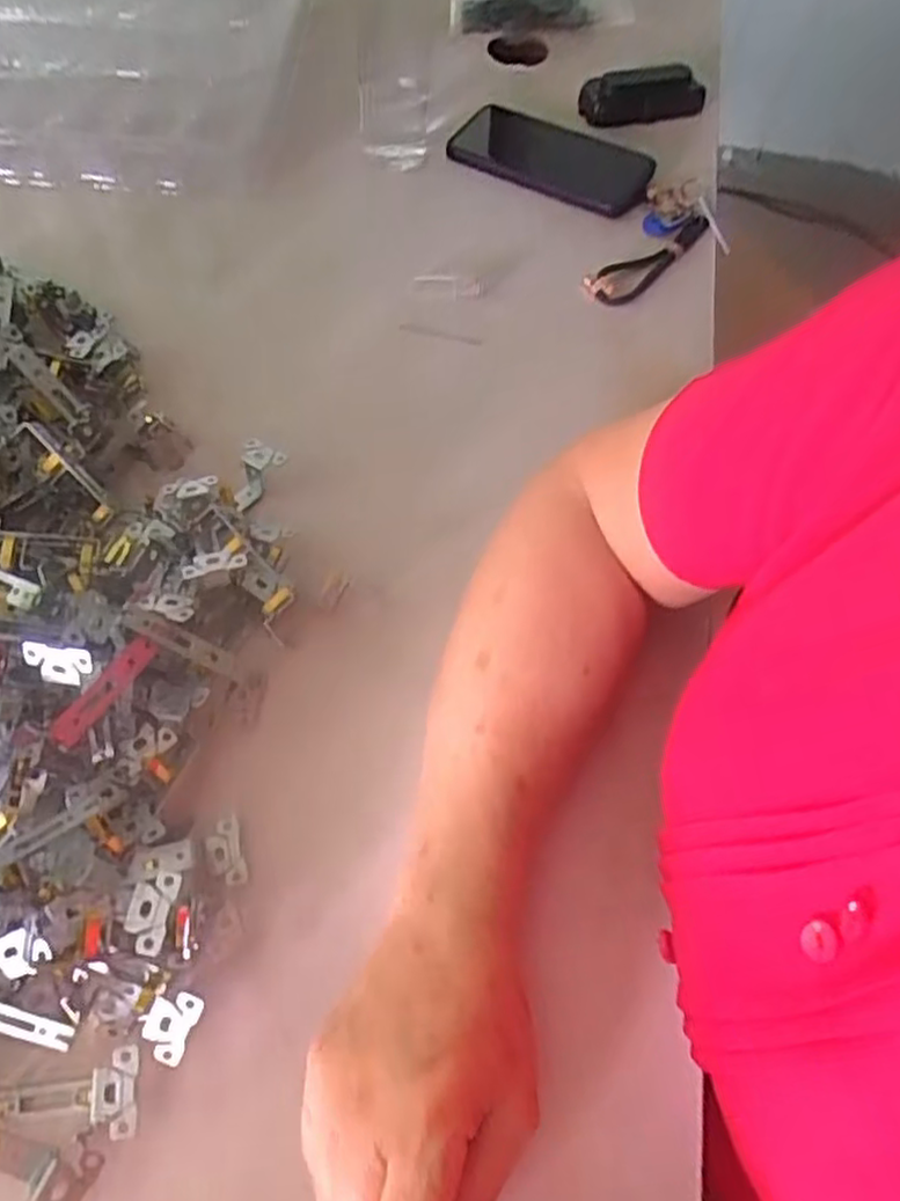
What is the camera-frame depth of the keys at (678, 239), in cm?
58.9
